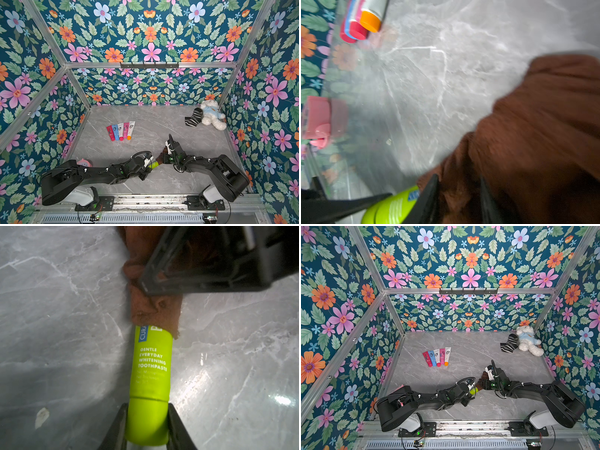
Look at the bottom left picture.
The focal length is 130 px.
viewer distance to the lime-green toothpaste tube at (151, 365)	9.1 centimeters
est. distance the surface at (94, 341) to the lime-green toothpaste tube at (151, 365)	6.3 centimeters
the surface at (94, 341) depth estimate	11.9 centimeters
front-most of the surface at (286, 309), the surface at (36, 301)	The surface at (36, 301)
